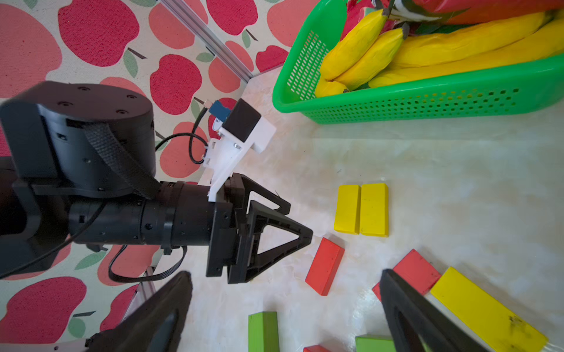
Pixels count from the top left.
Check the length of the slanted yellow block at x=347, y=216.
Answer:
6.1 centimetres.
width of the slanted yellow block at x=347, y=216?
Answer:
3.0 centimetres.
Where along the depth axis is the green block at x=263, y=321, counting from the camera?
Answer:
26.6 centimetres.
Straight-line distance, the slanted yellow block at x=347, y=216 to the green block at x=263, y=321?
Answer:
17.5 centimetres.
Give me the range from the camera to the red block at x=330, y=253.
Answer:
26.0 centimetres.
